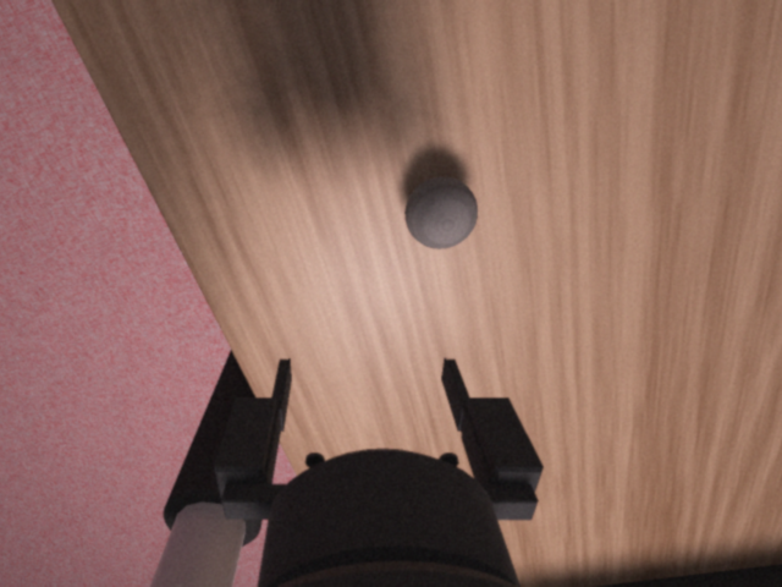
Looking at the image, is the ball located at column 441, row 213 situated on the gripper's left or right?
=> right
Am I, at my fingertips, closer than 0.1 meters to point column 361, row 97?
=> No.
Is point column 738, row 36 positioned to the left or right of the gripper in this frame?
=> right
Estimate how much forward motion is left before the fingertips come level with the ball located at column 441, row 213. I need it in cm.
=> 7.4
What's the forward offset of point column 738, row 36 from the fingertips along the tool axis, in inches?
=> 4.3
